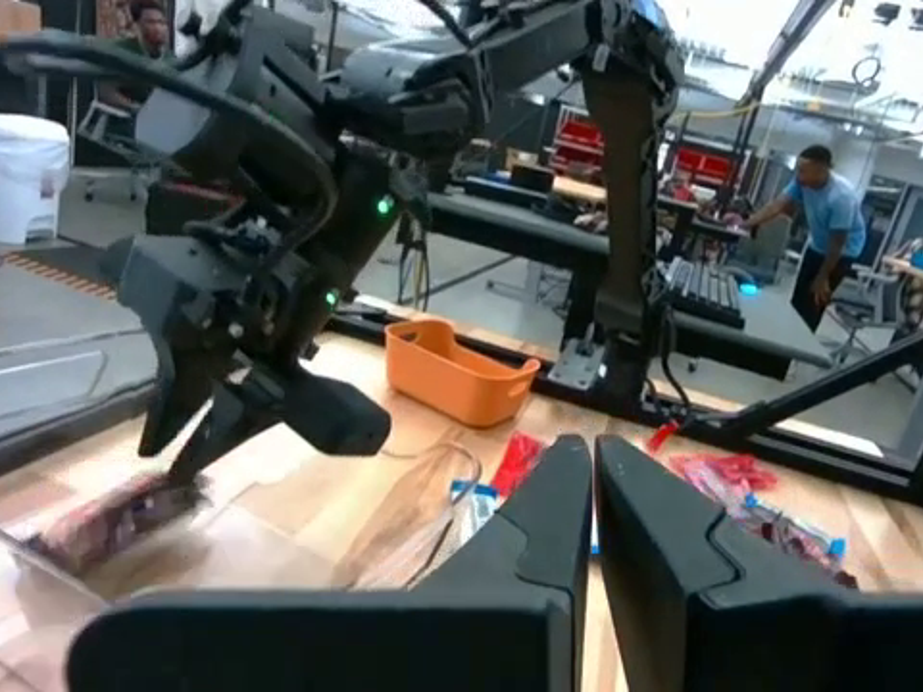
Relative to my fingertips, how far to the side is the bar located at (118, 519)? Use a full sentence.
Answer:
In the left-right direction, the bar located at (118, 519) is displaced from the claw by 24.2 cm to the left.
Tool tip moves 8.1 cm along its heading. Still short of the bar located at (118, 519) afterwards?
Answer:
yes
